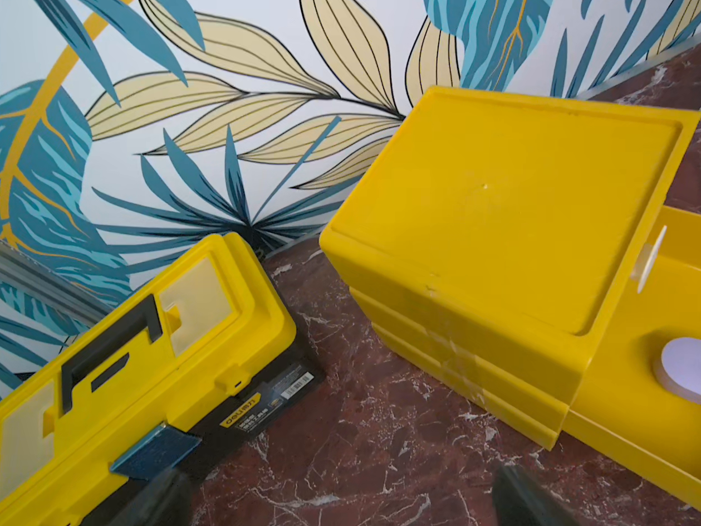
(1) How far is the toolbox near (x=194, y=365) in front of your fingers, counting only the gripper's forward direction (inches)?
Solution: I'd say 8.4 in.
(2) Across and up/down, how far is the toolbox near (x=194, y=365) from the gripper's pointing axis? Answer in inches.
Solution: It's 5.4 in to the left and 5.7 in down in the gripper's frame.
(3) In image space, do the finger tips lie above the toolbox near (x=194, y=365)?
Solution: No.
